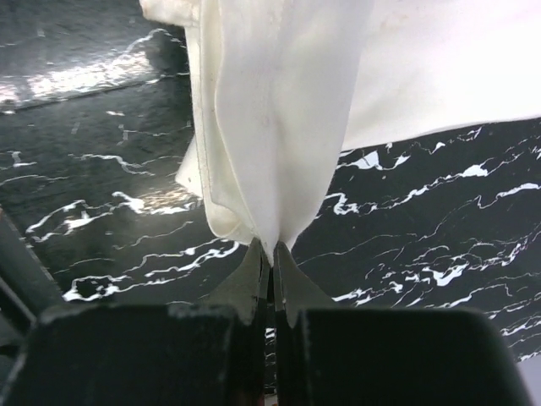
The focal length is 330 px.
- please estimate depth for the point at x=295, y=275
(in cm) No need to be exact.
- 10 centimeters.
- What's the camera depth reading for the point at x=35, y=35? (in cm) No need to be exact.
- 17 centimeters.
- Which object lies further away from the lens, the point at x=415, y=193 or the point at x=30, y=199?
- The point at x=415, y=193.
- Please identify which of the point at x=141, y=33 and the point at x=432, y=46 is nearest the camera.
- The point at x=141, y=33.
